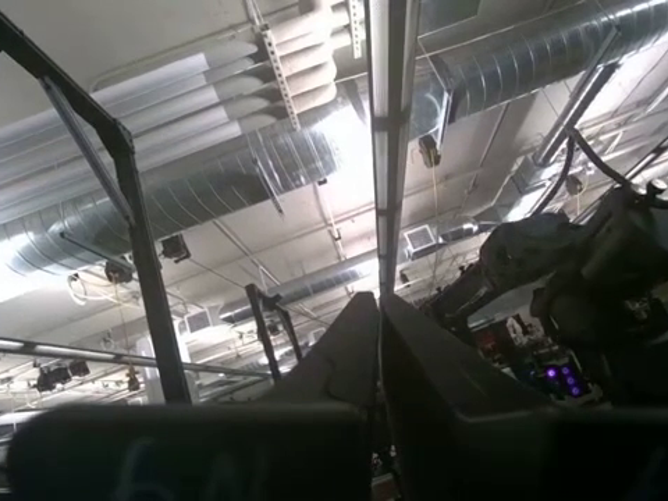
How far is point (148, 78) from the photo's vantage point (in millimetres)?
2134

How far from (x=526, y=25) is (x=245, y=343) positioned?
4267 mm

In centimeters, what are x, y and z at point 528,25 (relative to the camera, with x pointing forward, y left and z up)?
(246.2, -106.9, 123.7)

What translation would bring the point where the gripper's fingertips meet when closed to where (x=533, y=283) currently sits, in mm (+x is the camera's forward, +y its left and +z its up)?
(317, -179, -13)

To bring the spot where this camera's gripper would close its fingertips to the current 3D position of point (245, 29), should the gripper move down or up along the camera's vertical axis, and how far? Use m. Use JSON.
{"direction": "up", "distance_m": 1.078}

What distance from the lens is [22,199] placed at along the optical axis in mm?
2529

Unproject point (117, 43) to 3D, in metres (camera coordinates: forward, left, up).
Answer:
(2.038, 0.986, 0.942)

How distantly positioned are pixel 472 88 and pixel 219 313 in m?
3.53

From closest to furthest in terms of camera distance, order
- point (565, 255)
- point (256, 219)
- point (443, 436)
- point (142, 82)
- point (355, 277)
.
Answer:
1. point (443, 436)
2. point (565, 255)
3. point (142, 82)
4. point (256, 219)
5. point (355, 277)

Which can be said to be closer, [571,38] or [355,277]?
[571,38]

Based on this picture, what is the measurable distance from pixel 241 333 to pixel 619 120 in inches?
174.06

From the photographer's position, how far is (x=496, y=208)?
4882mm

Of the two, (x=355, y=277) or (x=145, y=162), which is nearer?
(x=145, y=162)

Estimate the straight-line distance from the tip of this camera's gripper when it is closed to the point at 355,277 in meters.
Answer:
4.87

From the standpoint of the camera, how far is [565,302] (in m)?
0.40

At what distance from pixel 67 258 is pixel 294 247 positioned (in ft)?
6.70

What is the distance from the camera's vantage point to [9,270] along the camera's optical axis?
2.75 m

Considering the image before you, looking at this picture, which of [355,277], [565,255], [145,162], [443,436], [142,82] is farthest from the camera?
[355,277]

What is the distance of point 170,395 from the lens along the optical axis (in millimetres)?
800

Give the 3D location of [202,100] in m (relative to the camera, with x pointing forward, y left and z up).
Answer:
(2.304, 0.674, 0.767)

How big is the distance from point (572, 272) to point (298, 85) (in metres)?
2.25

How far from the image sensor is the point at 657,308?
337mm

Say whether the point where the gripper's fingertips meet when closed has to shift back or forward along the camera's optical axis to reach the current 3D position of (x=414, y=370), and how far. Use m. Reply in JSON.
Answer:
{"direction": "back", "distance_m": 0.034}

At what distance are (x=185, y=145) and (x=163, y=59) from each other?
0.49 m

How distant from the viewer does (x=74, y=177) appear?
2.50m

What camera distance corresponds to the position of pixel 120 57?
6.885 ft

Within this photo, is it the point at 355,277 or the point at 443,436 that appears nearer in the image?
the point at 443,436
